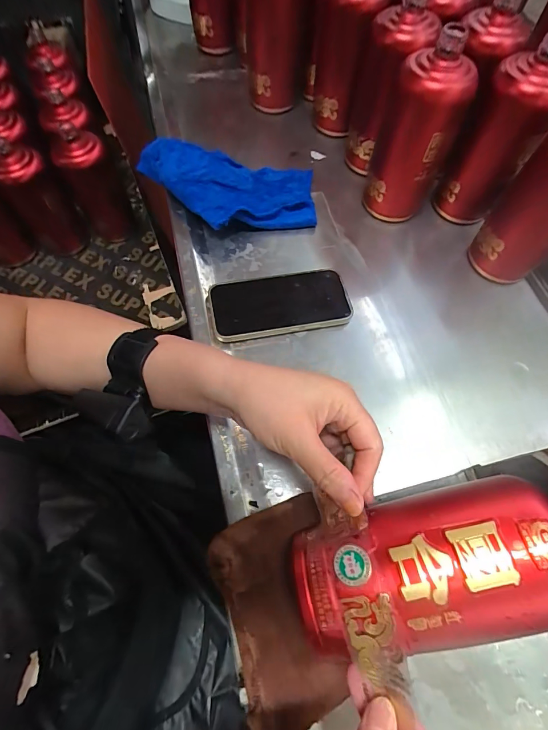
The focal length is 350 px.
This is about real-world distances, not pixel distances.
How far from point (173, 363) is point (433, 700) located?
0.325 m

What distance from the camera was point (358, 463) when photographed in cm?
24.3

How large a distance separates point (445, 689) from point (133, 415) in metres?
0.319

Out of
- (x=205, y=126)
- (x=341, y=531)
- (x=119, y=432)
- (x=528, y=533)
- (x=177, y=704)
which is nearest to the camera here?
(x=528, y=533)

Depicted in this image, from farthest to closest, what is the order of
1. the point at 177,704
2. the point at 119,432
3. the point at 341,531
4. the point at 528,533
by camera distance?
the point at 177,704 > the point at 119,432 > the point at 341,531 > the point at 528,533

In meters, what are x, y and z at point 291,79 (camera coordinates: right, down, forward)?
(0.031, -0.503, 0.620)

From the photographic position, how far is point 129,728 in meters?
0.291

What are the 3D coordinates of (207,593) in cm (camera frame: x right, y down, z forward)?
(-6.6, 22.9, 35.1)

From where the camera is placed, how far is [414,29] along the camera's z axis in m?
0.379

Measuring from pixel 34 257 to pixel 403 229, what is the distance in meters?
0.620

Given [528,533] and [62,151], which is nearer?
[528,533]

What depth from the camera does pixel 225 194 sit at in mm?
422

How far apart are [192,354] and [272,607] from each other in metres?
0.197

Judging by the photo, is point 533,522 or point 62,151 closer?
point 533,522

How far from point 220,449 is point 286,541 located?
10.7 centimetres

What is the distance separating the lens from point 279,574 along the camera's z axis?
26.2 cm

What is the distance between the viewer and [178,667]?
0.349 metres

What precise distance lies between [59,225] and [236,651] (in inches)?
25.04

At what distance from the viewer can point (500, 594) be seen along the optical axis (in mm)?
197

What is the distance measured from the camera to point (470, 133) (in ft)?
1.400

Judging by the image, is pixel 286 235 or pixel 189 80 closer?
pixel 286 235

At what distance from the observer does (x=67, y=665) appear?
0.817ft

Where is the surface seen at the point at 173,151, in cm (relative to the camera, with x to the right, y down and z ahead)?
(-12.8, -27.2, 44.8)
